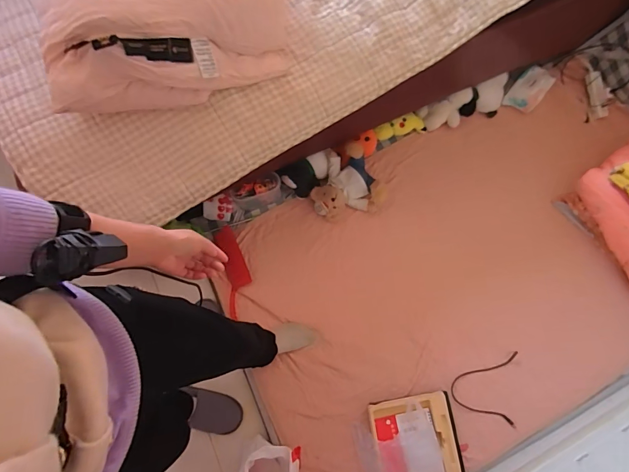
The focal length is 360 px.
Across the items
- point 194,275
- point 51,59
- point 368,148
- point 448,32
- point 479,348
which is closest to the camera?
point 194,275

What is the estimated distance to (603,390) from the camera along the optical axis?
1.121 m

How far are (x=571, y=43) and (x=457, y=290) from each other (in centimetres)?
117.5

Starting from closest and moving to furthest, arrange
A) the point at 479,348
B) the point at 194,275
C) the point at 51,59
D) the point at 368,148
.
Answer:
the point at 194,275 → the point at 51,59 → the point at 479,348 → the point at 368,148

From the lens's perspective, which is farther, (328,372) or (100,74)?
(328,372)

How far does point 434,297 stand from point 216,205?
91.6 centimetres

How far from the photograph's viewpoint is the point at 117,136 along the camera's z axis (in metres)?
1.011

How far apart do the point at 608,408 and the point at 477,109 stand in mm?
1190

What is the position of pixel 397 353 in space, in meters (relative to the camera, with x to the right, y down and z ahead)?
(0.291, 0.406, 1.231)

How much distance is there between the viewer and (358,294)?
1.359m

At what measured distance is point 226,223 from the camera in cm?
145.2

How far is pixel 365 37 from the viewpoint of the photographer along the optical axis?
1074 mm

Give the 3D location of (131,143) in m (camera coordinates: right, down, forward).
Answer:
(-0.483, -0.246, 1.021)

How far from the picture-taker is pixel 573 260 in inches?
52.30

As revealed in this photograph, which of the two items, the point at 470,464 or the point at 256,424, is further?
the point at 256,424

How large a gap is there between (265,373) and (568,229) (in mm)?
1272

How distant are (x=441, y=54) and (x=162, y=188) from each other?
91.6 cm

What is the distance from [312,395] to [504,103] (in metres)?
1.431

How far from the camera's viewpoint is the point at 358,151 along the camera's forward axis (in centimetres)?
132.1

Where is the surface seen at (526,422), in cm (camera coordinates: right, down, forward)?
(69.1, 60.6, 111.8)

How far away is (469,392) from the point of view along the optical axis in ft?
3.821

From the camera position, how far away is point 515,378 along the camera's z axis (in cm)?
115.9

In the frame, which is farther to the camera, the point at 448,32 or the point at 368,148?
the point at 368,148
